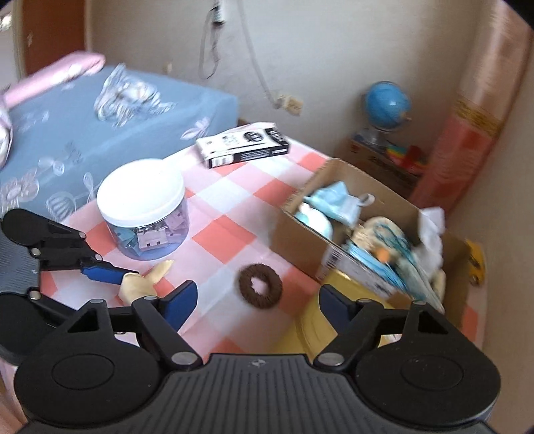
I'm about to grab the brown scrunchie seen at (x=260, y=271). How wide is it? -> 4.2 centimeters
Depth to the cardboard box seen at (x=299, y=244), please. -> 24.5 centimeters
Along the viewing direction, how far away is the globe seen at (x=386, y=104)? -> 77.4 centimeters
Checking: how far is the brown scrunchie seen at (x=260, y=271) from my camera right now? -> 25.0 centimeters
